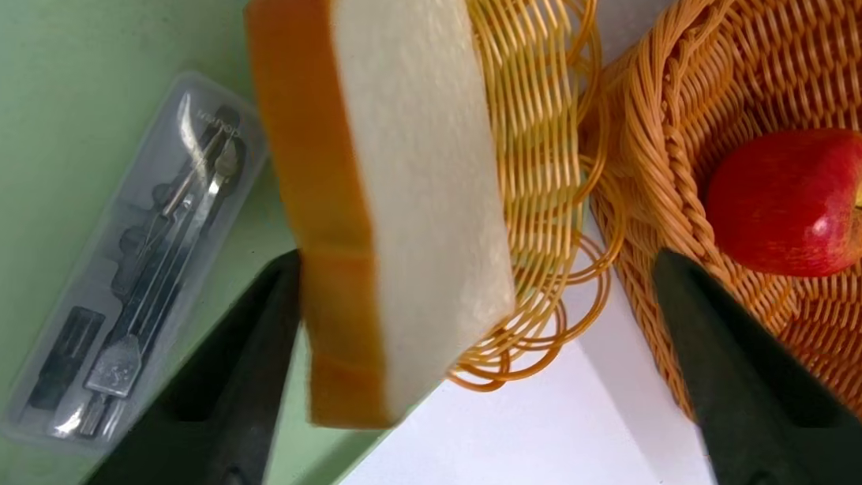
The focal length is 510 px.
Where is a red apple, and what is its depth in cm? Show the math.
Location: (791, 201)
Endpoints: (793, 129), (793, 276)
Apparent span = 276 − 129 = 147 px
Physical span ≈ 7.4 cm
Depth = focal length × physical span ÷ apparent span = 510 × 7.4 ÷ 147 = 25.7 cm
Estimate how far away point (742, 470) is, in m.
0.083
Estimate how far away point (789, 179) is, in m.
0.244
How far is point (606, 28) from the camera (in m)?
0.256
